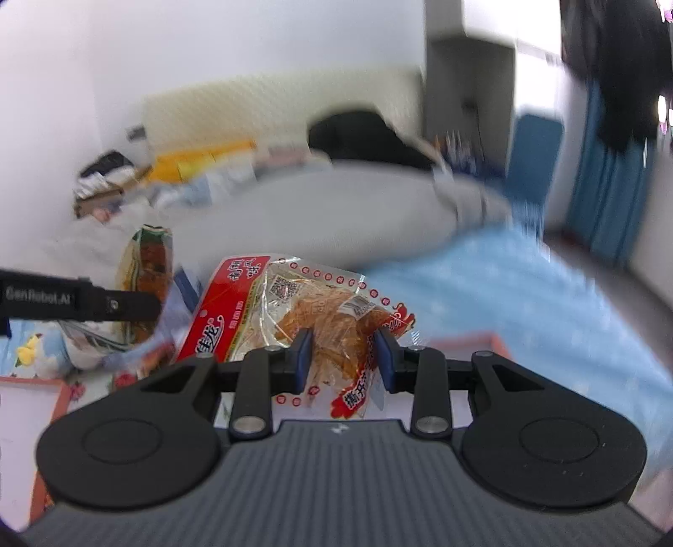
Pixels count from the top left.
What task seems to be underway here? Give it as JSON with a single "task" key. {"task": "picking up or moving a packaged food item"}
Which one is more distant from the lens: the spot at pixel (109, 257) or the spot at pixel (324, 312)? the spot at pixel (109, 257)
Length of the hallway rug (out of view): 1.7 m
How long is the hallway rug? 1.7 m
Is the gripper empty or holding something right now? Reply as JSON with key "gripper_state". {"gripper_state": "holding something"}
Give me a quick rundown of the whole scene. A black two-jaw gripper is in front, with a red and clear plastic food packet between its fingers. Behind it is a blurry bedroom with a bed, a pale padded headboard, grey and light blue bedding, and clothes lying around. Blue curtains and dark hanging clothes are on the right.
